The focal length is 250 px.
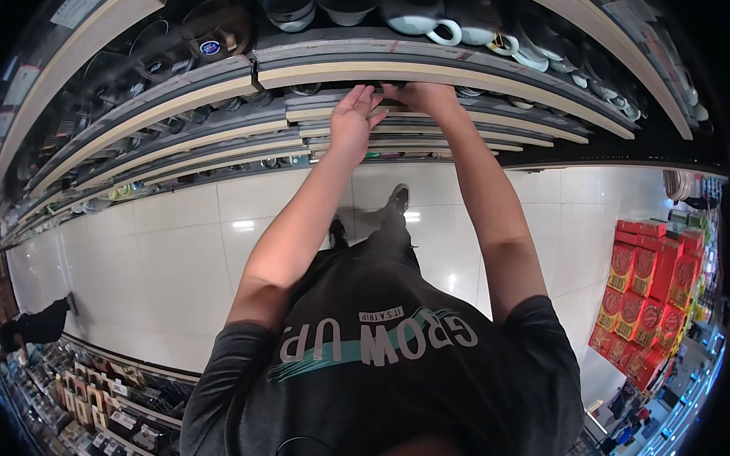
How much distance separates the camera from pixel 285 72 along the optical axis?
0.888 ft

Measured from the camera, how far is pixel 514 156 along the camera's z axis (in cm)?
105.4

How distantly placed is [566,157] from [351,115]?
104.0 centimetres

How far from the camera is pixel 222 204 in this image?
1.303 m

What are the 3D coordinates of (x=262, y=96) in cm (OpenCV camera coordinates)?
(-20.7, -27.4, 43.7)

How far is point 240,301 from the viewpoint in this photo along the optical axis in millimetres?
288

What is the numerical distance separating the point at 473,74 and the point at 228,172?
122.5 cm

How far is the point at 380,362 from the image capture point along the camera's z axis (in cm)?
22.4

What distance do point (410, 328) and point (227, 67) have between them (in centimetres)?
39.6

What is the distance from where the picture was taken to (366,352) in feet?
0.774

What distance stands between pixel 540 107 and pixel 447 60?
38.1 centimetres

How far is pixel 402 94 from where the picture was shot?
14.61 inches

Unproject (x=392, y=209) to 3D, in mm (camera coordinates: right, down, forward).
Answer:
(145, -95, 1306)

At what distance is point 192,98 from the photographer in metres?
0.258

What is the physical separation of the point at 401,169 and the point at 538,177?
1.068m

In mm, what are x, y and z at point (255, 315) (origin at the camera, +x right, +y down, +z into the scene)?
(-128, 101, 263)

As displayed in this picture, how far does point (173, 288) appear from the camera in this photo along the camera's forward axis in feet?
4.551

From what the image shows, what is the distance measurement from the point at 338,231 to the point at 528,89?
3.723 feet
